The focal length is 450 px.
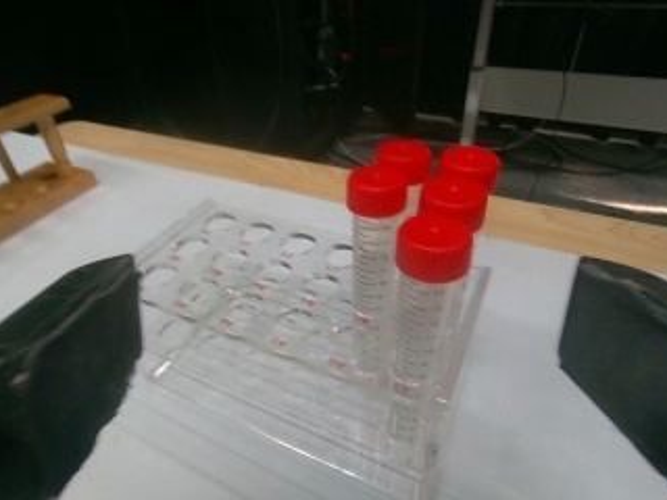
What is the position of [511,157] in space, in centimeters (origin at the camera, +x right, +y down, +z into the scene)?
(69.3, -36.3, 181.5)

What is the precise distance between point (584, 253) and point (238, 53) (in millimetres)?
1359

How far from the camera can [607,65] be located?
5.421 feet

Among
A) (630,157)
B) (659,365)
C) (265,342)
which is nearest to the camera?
(659,365)

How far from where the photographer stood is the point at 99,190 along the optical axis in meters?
0.419

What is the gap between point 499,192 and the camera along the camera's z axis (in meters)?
1.600

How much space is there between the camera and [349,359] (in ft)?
0.546

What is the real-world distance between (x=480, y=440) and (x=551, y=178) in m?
1.661

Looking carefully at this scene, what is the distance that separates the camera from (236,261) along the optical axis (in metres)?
0.213

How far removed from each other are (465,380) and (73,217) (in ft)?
1.111

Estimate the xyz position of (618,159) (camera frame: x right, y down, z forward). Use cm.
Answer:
(106.7, -34.1, 176.8)

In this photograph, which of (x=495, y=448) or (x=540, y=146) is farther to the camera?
(x=540, y=146)

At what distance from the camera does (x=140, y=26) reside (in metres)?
1.398

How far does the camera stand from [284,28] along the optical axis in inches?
55.03

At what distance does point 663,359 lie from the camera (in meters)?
0.073

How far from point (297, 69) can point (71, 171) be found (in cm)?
123.2

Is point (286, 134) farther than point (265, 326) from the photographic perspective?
Yes
